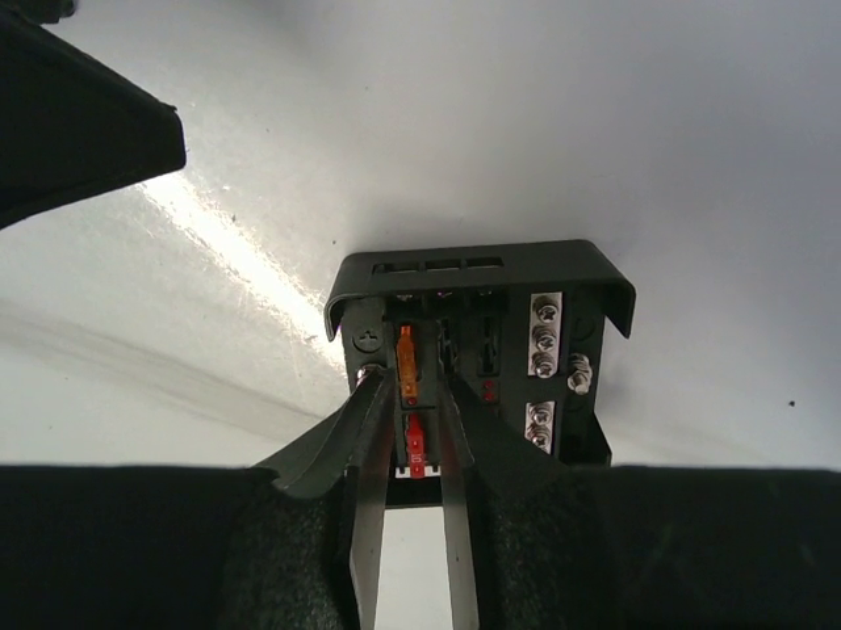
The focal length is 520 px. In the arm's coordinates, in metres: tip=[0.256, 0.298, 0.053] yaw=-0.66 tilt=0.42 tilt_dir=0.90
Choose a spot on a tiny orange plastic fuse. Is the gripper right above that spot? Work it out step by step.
Tiny orange plastic fuse: at (408, 370)
Going straight down, the gripper lands at: (405, 366)
Gap right in the picture ≈ 0.000 m
Gap up in the picture ≈ -0.002 m
Picture right, in the arm's axes = (cos(yaw), sin(yaw)) = (cos(-0.66), sin(-0.66)) = (0.790, -0.613)
Picture up, in the arm's axes = (-sin(yaw), cos(yaw)) = (0.613, 0.790)
Move = gap right × picture right + gap up × picture up = 0.000 × (0.790, -0.613) + (-0.002) × (0.613, 0.790) = (-0.001, -0.002) m
Goal = tip + move = (0.256, 0.298) + (-0.001, -0.002) = (0.255, 0.296) m
Length of the move = √((-0.001)² + (-0.002)²) = 0.002 m
Lined up (within 0.02 m)? 0.002 < 0.02, so yes
